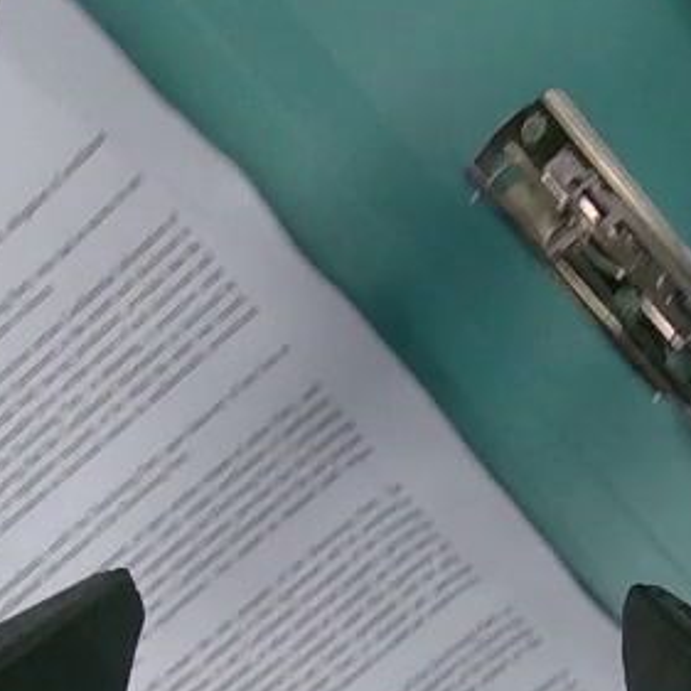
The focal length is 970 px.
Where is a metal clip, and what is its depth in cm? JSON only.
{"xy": [544, 168], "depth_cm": 26.5}
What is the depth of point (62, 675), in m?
0.120
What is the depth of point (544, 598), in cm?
29.4
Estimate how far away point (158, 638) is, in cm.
27.9
